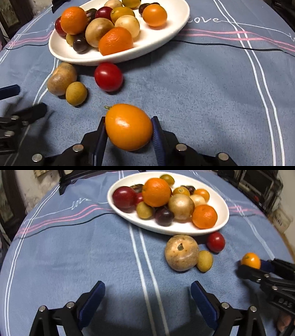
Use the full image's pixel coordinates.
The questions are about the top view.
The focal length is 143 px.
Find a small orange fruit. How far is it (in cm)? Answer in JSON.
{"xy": [128, 127], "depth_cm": 9.5}
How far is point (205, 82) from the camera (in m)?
0.141
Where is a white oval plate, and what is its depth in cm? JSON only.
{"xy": [176, 2], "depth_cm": 22.4}
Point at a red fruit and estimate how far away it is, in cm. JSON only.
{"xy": [109, 77], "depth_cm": 14.9}
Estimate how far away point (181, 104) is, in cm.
13.4
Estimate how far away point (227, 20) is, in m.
0.197
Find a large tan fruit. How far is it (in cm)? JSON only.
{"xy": [61, 79], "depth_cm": 16.0}
